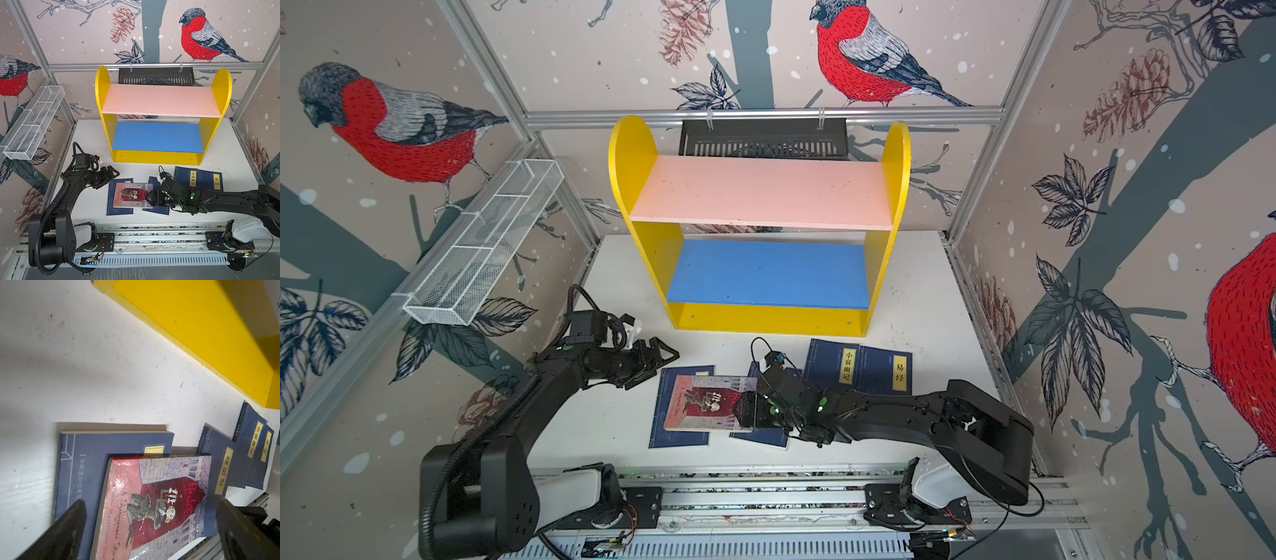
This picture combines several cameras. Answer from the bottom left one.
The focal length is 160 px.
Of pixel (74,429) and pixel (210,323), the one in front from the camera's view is pixel (74,429).
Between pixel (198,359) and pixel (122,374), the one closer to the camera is pixel (122,374).
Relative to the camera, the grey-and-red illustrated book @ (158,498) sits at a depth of 20.2 cm.
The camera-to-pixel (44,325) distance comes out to 11.9 cm.
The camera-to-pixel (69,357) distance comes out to 13.2 cm.
